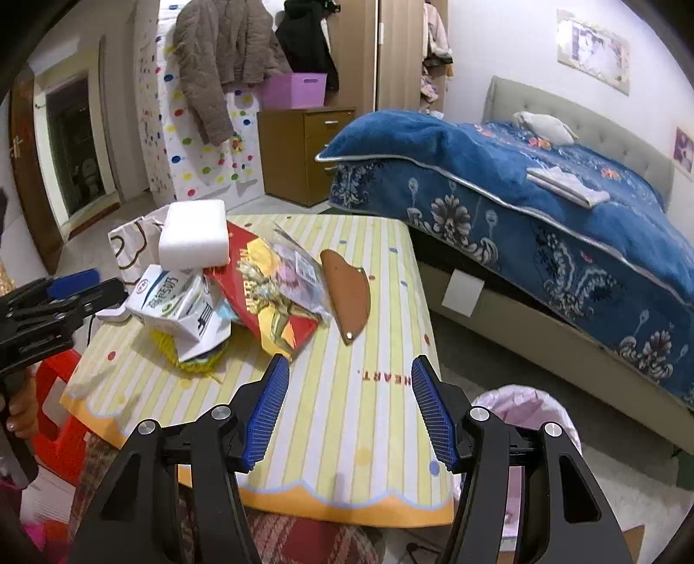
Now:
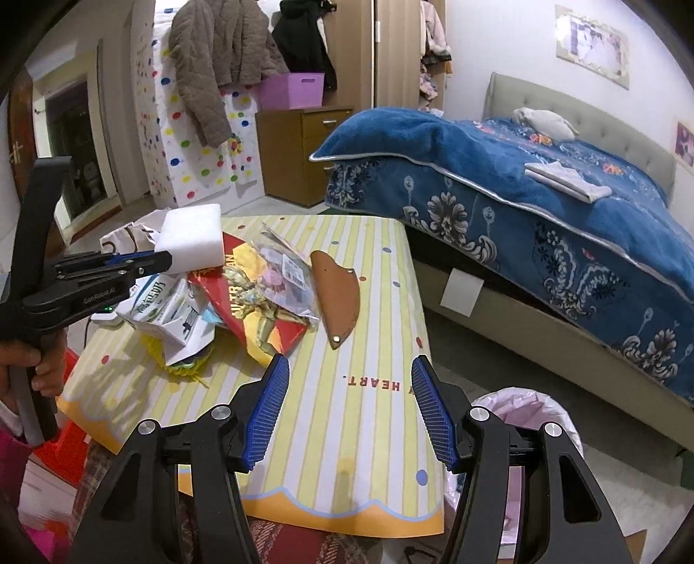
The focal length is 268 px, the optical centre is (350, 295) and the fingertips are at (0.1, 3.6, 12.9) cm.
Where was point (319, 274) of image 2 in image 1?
[330, 272]
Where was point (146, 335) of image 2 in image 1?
[157, 331]
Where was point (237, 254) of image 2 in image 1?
[251, 249]
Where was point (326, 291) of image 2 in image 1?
[337, 288]
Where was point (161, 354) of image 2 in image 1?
[173, 350]
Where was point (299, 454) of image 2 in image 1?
[317, 447]
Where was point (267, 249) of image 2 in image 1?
[280, 245]
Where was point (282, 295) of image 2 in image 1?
[296, 291]
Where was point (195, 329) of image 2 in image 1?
[210, 325]
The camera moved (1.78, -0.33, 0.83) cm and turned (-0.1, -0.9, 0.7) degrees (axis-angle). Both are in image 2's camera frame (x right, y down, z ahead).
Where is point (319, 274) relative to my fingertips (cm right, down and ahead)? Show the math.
In image 1: (330, 272)
Lens distortion: small
Corrected for the turn = (330, 272) rotated by (0.1, 0.9, -0.7) degrees = (334, 272)
Disparity in x = 334 - 319 = 15 px
Pixels from centre = 334 - 350 = -16 px
Depth = (focal length · move right - pixels from centre · move ahead) / disparity = (268 · 1.78 - (-16) · 0.83) / 15 = (477.04 - (-13.28)) / 15 = 490.32 / 15 = 32.7 cm
Right of the camera = (x - centre x) · depth / focal length = (319 - 350) · 32.7 / 268 = -3.8 cm
Down from the camera = (y - centre y) · depth / focal length = (274 - 295) · 32.7 / 268 = -2.6 cm
From the fingertips = (right, down, depth) - fingertips = (-3.8, -2.6, 32.7) - (0.1, 3.6, 12.9) = (-3.9, -6.2, 19.8) cm
If I closed now, would that point be between the fingertips? no
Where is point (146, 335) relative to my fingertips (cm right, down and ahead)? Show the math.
In image 1: (157, 331)
Lens distortion: too large to triangulate
Depth ≈ 23.5 cm
Right of the camera ≈ -22.9 cm
Down from the camera ≈ 4.6 cm
From the fingertips = (right, down, depth) - fingertips = (-22.9, 4.6, 23.5) - (0.1, 3.6, 12.9) = (-23.0, 1.0, 10.6) cm
If I closed now, would that point be between the fingertips? no
